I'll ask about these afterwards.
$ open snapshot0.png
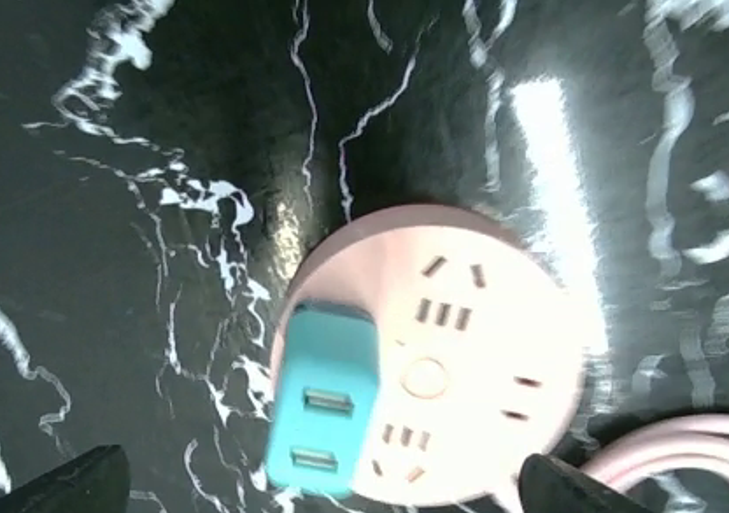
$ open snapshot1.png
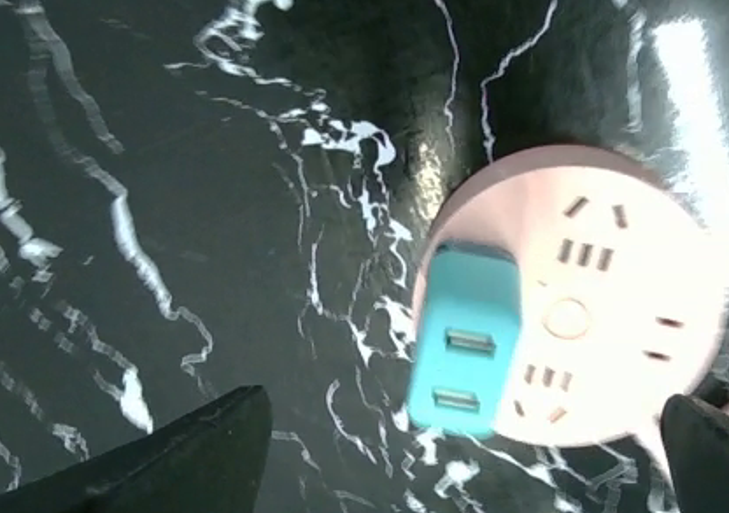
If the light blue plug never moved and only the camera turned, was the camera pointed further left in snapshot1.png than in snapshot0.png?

yes

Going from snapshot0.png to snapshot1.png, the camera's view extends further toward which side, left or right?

left

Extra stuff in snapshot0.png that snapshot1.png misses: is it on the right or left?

right

